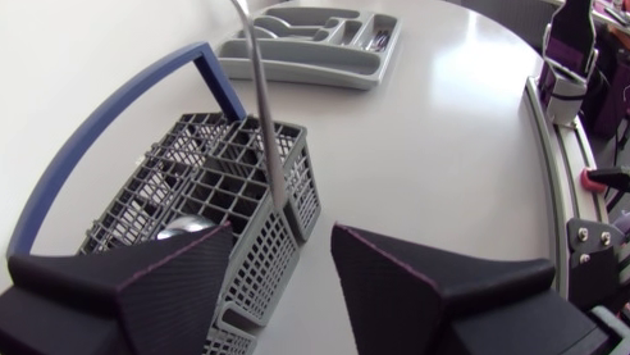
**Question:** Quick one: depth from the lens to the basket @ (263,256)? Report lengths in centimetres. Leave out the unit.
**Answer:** 21.7

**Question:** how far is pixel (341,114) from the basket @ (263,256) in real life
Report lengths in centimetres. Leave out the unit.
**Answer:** 27.4

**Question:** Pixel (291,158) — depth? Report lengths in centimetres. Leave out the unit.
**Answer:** 22.4

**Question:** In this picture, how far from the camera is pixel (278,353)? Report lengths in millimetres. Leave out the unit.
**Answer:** 234

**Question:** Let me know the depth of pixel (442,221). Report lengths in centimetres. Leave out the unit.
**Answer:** 29.4

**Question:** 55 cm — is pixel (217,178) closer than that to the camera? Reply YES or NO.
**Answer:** YES

